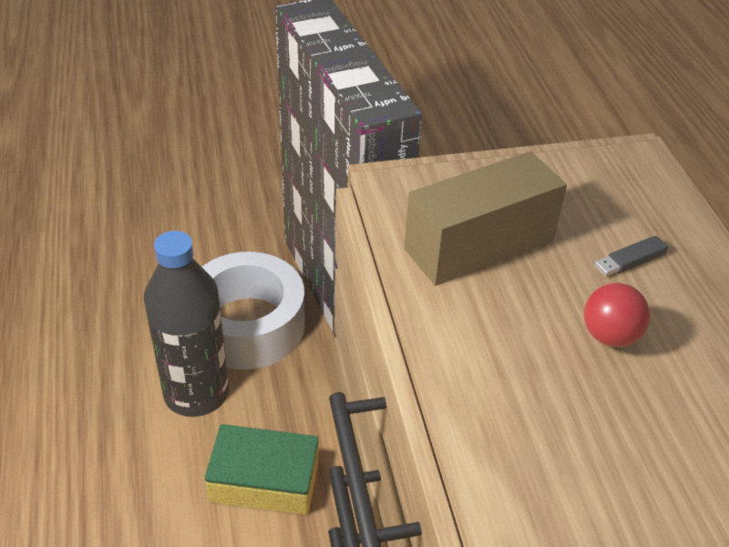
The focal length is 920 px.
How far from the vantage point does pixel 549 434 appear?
0.528 m

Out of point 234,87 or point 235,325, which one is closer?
point 235,325

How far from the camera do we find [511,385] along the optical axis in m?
0.553

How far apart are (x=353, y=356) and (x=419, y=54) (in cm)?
70.6

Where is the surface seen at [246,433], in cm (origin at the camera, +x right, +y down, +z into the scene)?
(-10.2, 13.8, 79.4)

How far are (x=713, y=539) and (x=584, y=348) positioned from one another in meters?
0.138

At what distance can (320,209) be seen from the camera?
855 millimetres

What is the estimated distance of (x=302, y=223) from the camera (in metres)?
0.931

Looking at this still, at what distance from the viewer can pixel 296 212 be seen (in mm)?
940

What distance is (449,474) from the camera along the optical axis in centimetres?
50.7

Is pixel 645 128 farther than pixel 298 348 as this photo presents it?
Yes

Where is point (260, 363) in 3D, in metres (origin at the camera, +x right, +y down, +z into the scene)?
(-0.101, 0.087, 0.889)

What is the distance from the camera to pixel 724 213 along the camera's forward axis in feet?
3.543

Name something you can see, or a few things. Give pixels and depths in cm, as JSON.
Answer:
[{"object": "bottle", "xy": [186, 329], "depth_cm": 76.6}, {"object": "plug", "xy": [631, 256], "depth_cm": 62.4}, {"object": "sponge", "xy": [262, 469], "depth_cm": 76.9}]

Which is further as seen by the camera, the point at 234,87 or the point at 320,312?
the point at 234,87

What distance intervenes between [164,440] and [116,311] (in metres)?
0.173

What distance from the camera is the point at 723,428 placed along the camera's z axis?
0.536m

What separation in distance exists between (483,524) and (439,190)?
8.67 inches
